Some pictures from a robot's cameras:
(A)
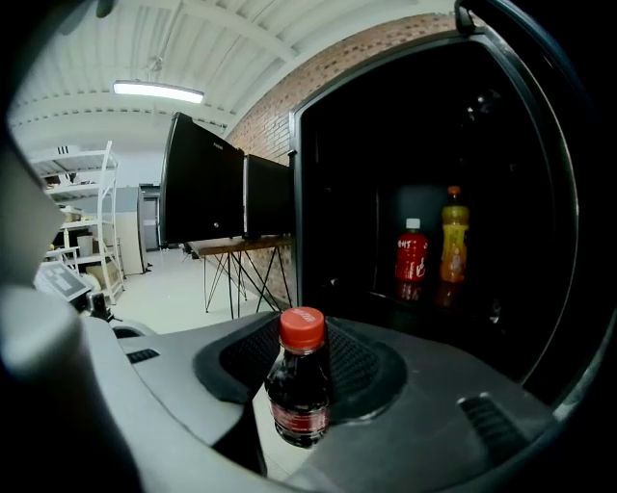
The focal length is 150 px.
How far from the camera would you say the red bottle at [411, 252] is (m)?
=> 0.273
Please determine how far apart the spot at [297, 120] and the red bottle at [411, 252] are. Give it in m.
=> 0.357
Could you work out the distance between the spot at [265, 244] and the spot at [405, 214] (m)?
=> 0.567
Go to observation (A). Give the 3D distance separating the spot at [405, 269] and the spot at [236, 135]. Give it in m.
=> 2.580
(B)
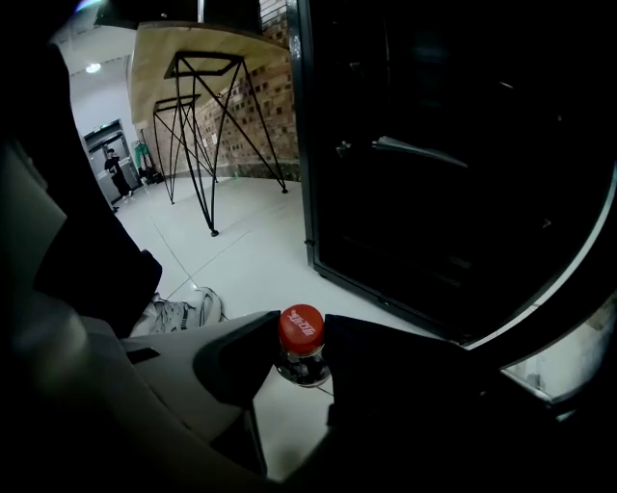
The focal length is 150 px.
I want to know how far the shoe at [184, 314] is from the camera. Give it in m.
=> 0.203
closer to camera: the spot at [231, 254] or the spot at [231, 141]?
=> spot at [231, 254]
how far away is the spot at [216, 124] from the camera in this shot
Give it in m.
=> 0.951
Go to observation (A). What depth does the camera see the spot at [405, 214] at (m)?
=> 0.383
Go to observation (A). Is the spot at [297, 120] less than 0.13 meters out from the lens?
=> no
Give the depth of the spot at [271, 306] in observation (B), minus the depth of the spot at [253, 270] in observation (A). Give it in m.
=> -1.377
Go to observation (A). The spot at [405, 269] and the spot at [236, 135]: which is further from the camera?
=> spot at [236, 135]
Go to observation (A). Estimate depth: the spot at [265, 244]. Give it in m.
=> 0.657
